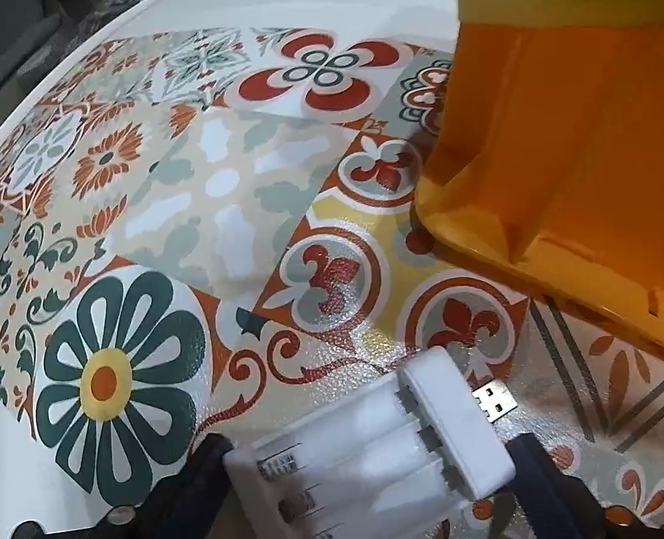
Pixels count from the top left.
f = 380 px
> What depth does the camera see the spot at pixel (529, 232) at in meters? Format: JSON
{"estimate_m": 0.111}
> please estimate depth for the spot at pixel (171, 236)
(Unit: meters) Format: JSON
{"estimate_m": 0.156}
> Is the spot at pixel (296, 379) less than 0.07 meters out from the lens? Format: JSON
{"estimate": false}
